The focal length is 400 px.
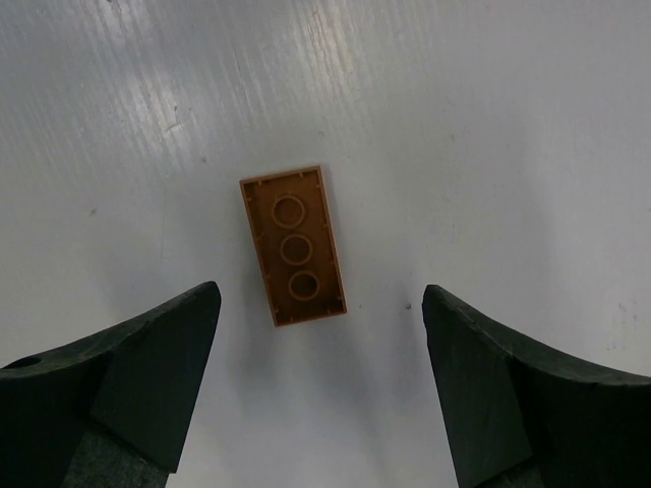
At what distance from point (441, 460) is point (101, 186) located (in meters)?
0.207

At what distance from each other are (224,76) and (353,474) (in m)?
0.197

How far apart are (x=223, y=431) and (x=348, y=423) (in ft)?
0.198

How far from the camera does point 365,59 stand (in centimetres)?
15.0

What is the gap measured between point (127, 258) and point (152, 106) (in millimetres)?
62

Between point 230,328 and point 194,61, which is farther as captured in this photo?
point 230,328

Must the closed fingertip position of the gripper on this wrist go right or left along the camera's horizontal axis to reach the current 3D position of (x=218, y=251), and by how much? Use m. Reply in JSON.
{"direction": "left", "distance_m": 0.043}

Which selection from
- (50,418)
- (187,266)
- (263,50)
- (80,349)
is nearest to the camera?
(50,418)

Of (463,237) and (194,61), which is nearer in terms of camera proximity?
(194,61)

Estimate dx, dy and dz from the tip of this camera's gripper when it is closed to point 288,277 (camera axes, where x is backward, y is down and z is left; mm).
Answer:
(-18, -4, 14)

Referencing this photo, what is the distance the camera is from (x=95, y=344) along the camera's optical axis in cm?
8.8

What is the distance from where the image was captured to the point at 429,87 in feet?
0.507

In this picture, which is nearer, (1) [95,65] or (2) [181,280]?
(1) [95,65]

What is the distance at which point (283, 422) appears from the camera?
0.630 ft

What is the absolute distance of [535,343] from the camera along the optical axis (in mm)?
90

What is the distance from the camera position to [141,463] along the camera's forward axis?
3.61 inches

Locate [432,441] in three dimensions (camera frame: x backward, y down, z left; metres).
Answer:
(-0.203, 0.102, -0.051)

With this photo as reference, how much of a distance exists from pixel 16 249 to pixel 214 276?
0.078 meters

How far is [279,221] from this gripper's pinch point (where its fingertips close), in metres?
0.033

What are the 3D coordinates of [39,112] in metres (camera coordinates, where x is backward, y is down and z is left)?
(-0.146, -0.048, 0.109)

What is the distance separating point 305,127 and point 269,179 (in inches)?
0.97

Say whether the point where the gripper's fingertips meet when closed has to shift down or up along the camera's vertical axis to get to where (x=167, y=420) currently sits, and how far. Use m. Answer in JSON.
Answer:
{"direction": "down", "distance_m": 0.029}

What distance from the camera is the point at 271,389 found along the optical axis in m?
0.187

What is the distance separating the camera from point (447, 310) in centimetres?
11.5

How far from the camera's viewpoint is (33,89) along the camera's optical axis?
14.4 cm

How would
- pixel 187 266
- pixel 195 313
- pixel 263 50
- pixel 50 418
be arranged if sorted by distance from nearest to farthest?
1. pixel 50 418
2. pixel 195 313
3. pixel 263 50
4. pixel 187 266

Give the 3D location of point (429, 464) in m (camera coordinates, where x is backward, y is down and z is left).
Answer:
(-0.207, 0.116, -0.050)
